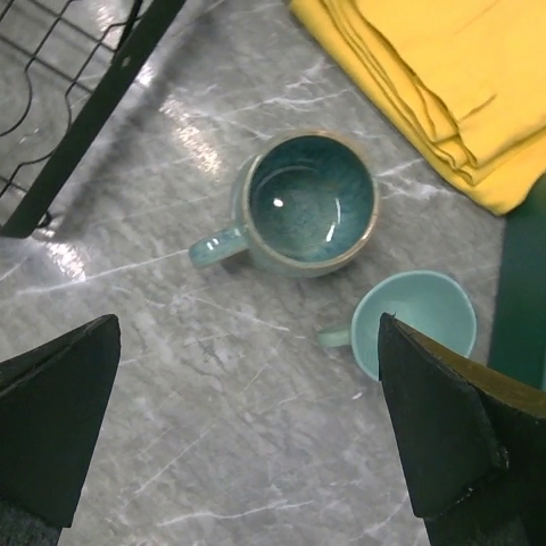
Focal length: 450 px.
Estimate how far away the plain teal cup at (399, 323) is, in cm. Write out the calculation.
Real span ~ 11.5 cm
Edge pixels: (321, 345), (471, 304)
Apparent span = sqrt((471 - 321)**2 + (345 - 304)**2) = 156 px
Distance from the camera = focal length * real span / apparent span = 450 * 11.5 / 156 = 33.2 cm
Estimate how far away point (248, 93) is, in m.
0.375
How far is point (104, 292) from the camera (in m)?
0.369
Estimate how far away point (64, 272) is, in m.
0.366
